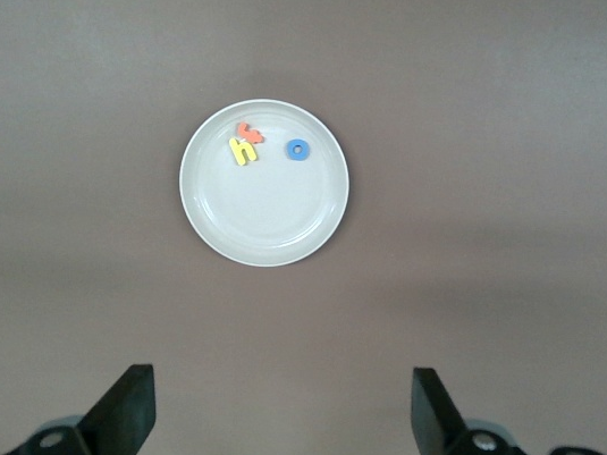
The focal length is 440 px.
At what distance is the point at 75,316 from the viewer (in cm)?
59.0

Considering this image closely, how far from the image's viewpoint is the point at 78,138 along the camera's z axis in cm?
53.5

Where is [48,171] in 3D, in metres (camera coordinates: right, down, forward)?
(-0.315, -0.069, 0.546)

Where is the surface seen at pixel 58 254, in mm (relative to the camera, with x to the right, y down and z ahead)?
(-315, 35, 571)

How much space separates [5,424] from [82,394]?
0.407 ft

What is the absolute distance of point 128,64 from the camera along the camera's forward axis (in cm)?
51.3

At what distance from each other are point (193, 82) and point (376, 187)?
25.1 cm

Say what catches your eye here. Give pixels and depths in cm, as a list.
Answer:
- beige plate (266, 216): 54.7 cm

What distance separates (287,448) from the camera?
24.71 inches

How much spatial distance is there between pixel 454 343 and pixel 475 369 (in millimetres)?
50

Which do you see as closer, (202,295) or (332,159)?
(332,159)

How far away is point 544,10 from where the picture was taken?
19.03 inches

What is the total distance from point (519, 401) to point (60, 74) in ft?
2.375

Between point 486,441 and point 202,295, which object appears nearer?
point 486,441

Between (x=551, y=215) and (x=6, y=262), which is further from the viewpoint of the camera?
(x=6, y=262)

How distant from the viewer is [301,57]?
505 mm

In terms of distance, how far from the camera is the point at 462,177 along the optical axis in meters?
0.531

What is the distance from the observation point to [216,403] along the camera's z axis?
614 millimetres
